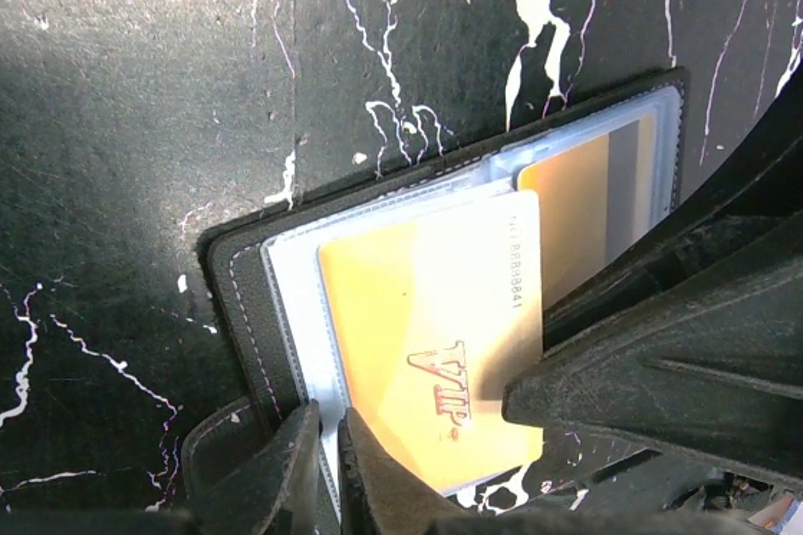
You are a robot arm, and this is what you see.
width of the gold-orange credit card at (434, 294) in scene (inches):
2
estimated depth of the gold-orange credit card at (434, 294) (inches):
6
